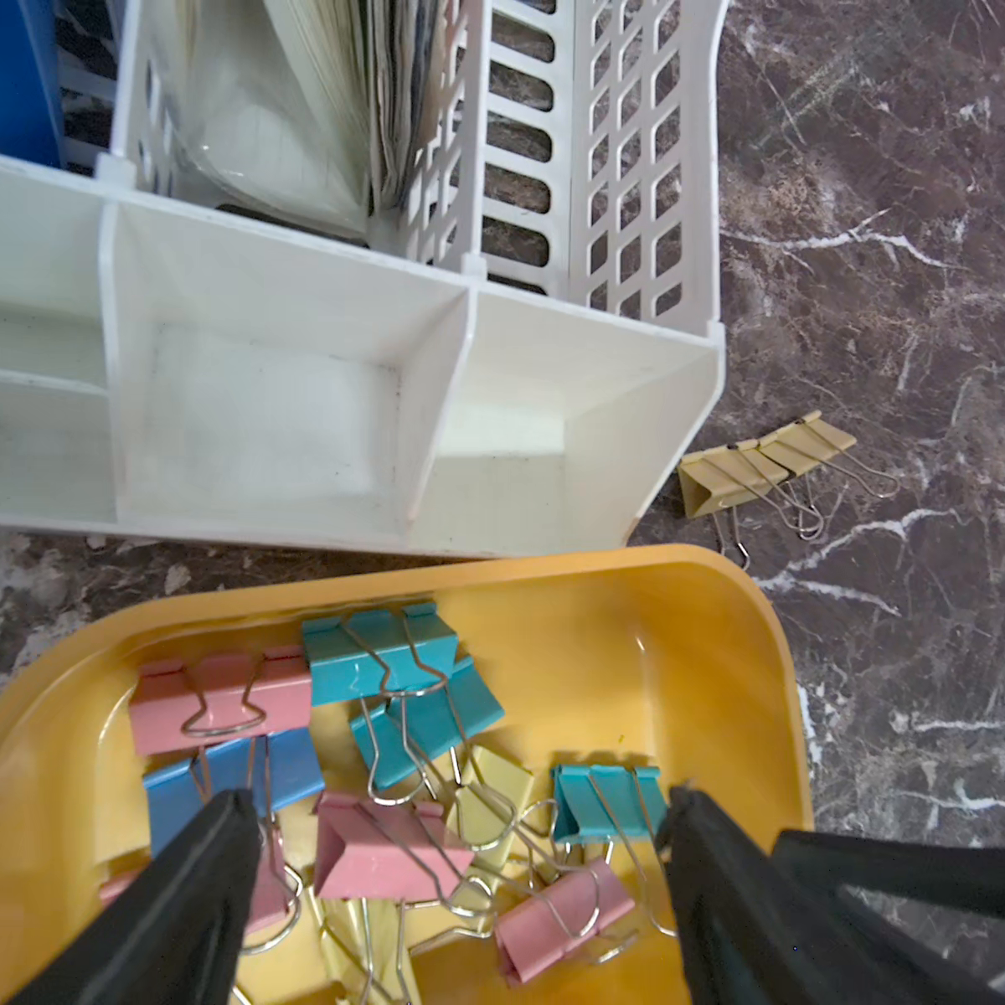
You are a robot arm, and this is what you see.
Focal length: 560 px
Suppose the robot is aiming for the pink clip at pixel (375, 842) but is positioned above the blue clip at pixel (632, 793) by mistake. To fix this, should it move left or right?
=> left
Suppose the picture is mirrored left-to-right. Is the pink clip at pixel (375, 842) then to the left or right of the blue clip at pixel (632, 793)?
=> right
